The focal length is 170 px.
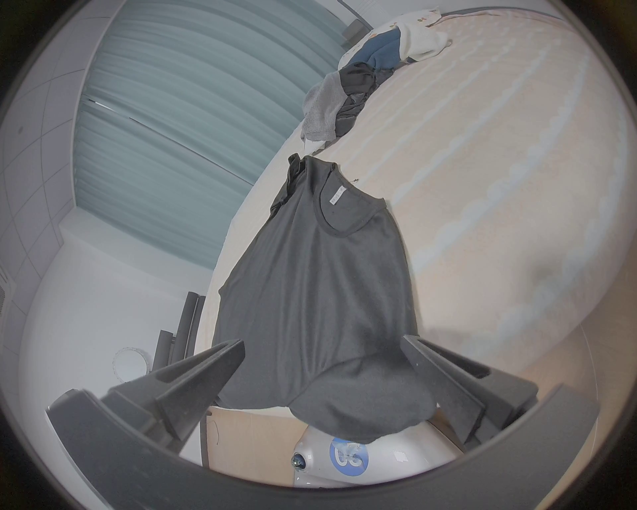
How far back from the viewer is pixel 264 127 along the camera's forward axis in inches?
50.14

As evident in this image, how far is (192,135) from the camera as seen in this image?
1183 mm

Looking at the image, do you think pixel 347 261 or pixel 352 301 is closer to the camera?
pixel 352 301

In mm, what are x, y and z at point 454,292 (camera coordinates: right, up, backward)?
(93, -26, -98)

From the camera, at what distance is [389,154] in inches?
8.03

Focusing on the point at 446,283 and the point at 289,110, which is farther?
the point at 289,110

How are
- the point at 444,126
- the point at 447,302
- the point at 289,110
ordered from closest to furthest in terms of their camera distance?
the point at 447,302
the point at 444,126
the point at 289,110

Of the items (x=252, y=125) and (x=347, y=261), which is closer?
(x=347, y=261)

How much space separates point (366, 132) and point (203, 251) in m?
2.638

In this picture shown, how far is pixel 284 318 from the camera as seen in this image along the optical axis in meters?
0.232

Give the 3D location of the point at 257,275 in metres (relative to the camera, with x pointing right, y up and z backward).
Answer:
(-0.138, -0.046, -0.378)

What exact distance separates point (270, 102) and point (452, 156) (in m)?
1.640

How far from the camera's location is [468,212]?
10.6cm

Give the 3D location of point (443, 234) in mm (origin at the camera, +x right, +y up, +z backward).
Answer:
(99, 17, -118)

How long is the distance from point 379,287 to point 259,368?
0.229 meters

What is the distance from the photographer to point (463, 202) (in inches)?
4.38

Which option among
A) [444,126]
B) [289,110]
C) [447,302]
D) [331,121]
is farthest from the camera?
[289,110]

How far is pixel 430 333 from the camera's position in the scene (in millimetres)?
101

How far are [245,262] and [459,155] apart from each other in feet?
1.722

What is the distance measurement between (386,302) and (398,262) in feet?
0.118

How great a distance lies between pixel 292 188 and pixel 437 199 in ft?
1.118

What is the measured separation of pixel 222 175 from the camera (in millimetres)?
1529

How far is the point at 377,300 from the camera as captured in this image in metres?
0.140
